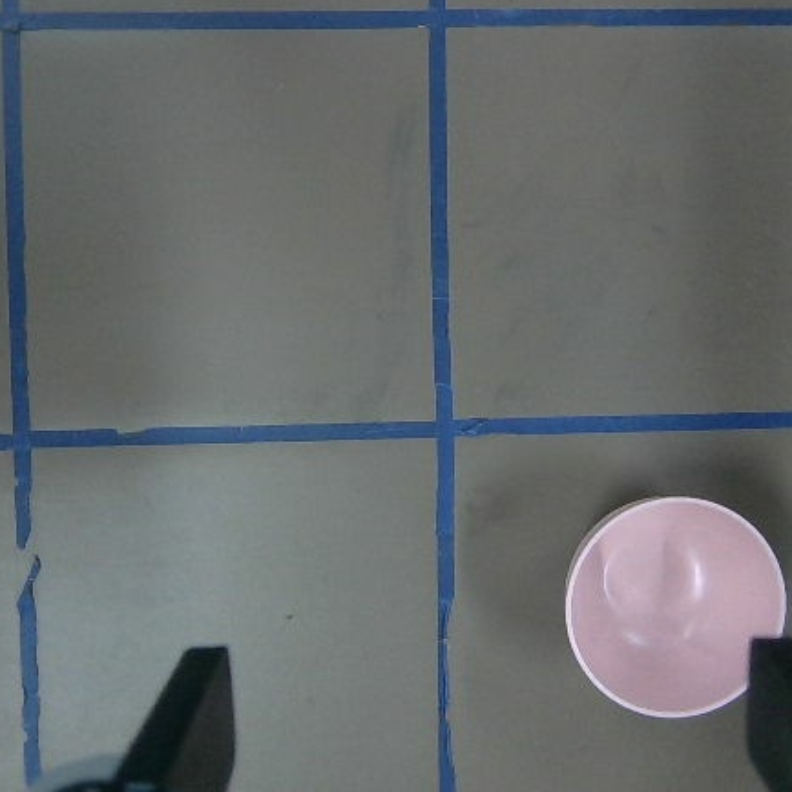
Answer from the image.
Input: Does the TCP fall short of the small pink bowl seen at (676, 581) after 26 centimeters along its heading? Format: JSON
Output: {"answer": true}
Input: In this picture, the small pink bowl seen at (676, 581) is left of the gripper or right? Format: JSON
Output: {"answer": "right"}
